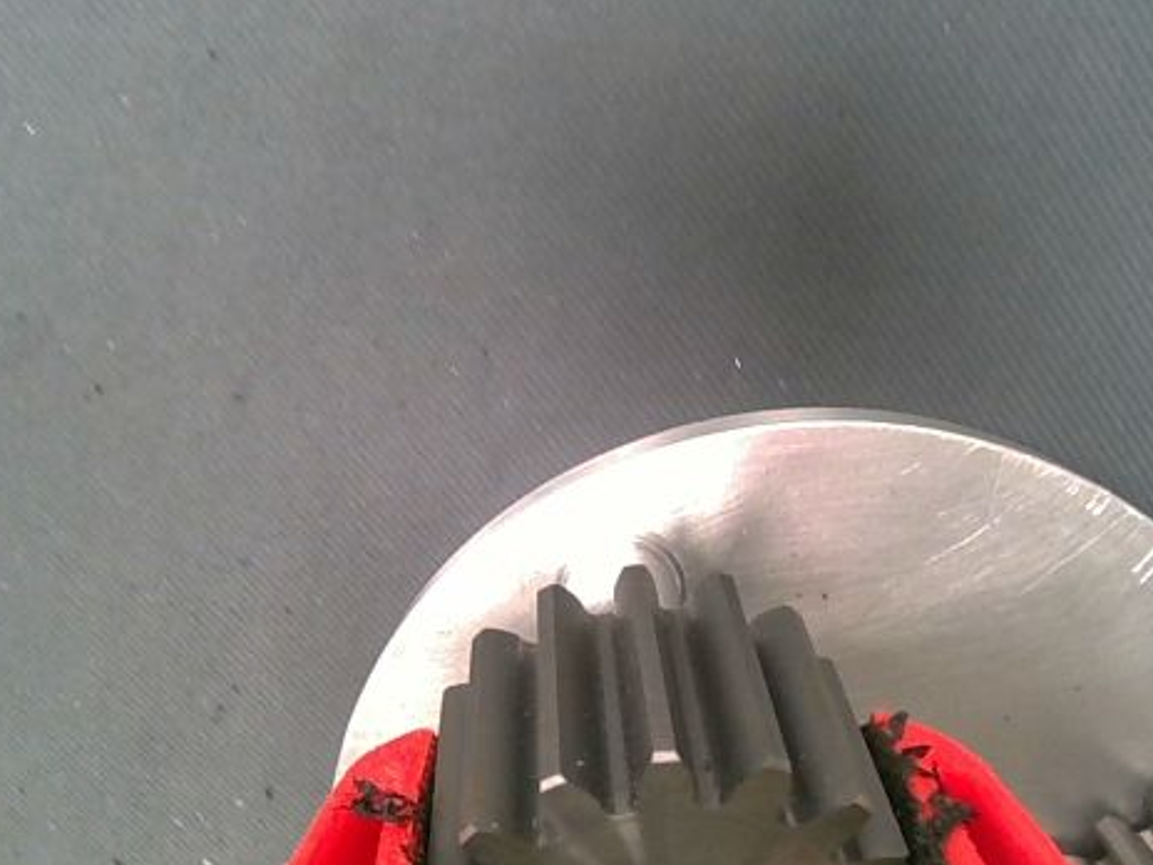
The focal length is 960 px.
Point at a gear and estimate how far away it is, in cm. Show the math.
Position in the image: (667, 838)
Edges: (435, 794), (900, 837)
Size in the image = sqrt((900 - 435)**2 + (837 - 794)**2) = 467 px
Real size ~ 3.9 cm
Distance from the camera = focal length * real size / size in the image = 960 * 3.9 / 467 = 8.0 cm
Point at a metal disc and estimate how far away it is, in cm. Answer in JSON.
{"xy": [980, 590], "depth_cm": 12.5}
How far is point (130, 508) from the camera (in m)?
0.133
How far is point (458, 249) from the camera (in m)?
0.121
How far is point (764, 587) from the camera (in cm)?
11.8
